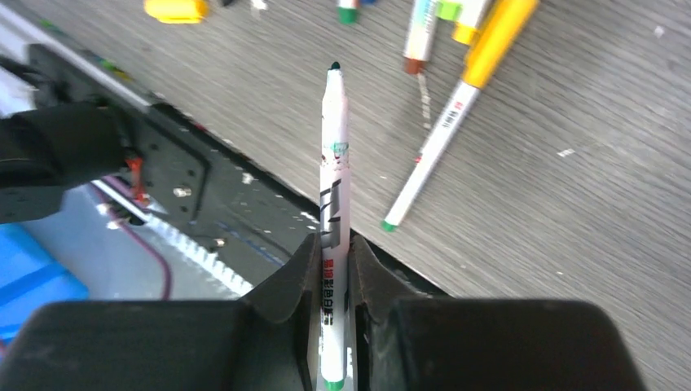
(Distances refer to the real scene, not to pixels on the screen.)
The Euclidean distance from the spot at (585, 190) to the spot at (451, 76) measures 9.0 centimetres.
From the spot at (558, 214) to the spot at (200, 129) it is 25.4 centimetres.
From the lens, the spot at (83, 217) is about 39.5 centimetres away.
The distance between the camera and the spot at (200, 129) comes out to 27.8 centimetres.
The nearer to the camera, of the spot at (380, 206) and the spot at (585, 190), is the spot at (585, 190).
